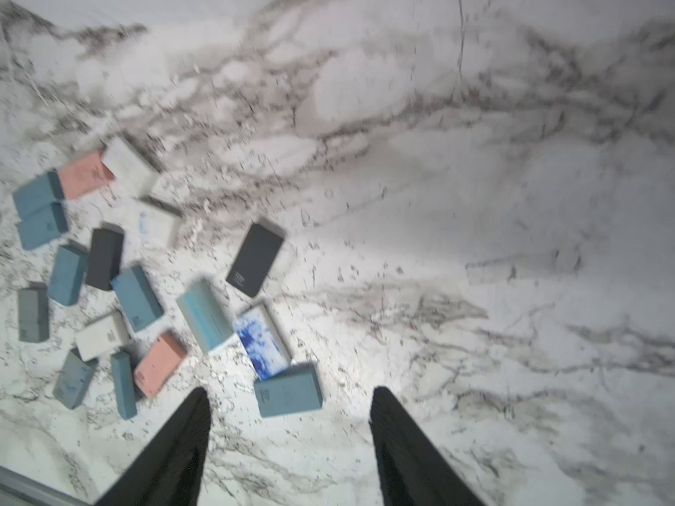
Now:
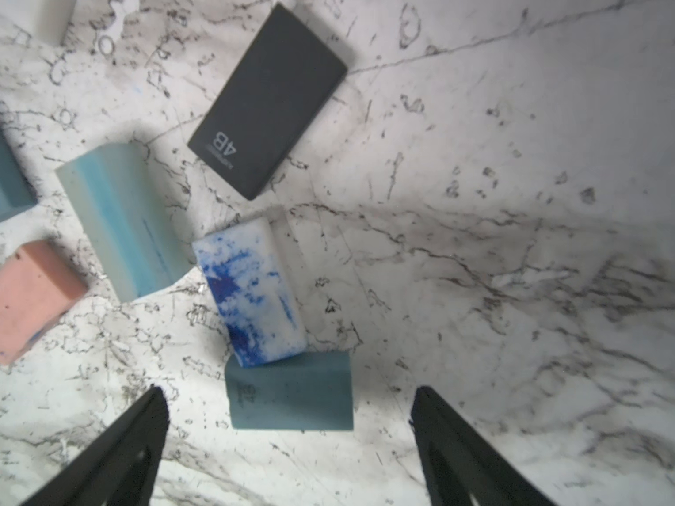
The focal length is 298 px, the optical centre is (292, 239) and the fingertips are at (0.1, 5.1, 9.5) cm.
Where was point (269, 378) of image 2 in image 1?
[274, 385]
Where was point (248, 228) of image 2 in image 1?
[254, 310]
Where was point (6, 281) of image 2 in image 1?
[153, 353]
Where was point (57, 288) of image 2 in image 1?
[175, 353]
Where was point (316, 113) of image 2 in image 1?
[275, 256]
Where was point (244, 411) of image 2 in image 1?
[265, 405]
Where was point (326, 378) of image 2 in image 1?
[303, 381]
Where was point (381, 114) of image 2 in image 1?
[302, 252]
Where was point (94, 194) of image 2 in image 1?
[190, 306]
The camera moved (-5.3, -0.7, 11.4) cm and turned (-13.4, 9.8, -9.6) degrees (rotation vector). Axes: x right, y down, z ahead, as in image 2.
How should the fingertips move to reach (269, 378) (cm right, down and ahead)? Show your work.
In image 1: (274, 385)
Lens distortion: small, but non-square pixels can throw off triangulation
Depth ≈ 10.4 cm
Right of the camera ≈ -0.8 cm
Down from the camera ≈ 4.5 cm
Offset = (right, down, depth) - fingertips = (-0.8, 4.5, 10.4) - (0.1, 5.1, 9.5) = (-0.9, -0.6, 0.9) cm
Between the fingers? maybe
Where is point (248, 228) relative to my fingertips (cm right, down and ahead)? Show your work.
In image 1: (254, 310)
Lens distortion: small
Without the rotation = (254, 310) rotated by (13.4, -9.8, 9.6) degrees = (196, 229)
Parallax in x = 196 - 248 = -52 px
Pixels from centre = 196 - 292 = -96 px
Depth = (focal length · move right - pixels from centre · move ahead) / parallax = (298 · (-5.3) - (-96) · 11.4) / (-52) = (-1579.4 - (-1094.4)) / (-52) = -485 / (-52) = 9.3 cm
Right of the camera = (x - centre x) · depth / focal length = (248 - 292) · 9.3 / 298 = -1.4 cm
Down from the camera = (y - centre y) · depth / focal length = (228 - 239) · 9.3 / 298 = -0.3 cm
Offset = (right, down, depth) - fingertips = (-1.4, -0.3, 9.3) - (0.1, 5.1, 9.5) = (-1.5, -5.4, -0.2) cm
Between the fingers? no
